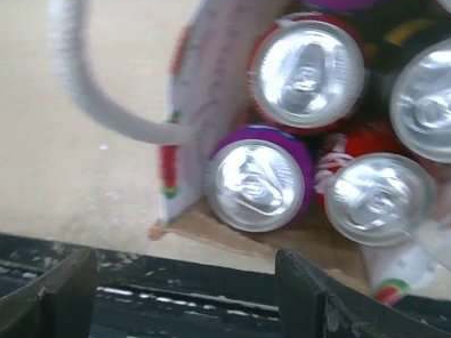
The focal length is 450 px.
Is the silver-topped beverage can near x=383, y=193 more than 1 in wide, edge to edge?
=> Yes
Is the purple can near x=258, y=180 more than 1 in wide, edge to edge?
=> Yes
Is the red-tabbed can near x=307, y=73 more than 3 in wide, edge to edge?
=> No
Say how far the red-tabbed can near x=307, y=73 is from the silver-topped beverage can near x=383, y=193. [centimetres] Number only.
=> 7.5
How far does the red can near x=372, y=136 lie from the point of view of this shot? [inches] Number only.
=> 9.4
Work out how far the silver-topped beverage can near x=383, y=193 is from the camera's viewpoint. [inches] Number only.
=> 9.4
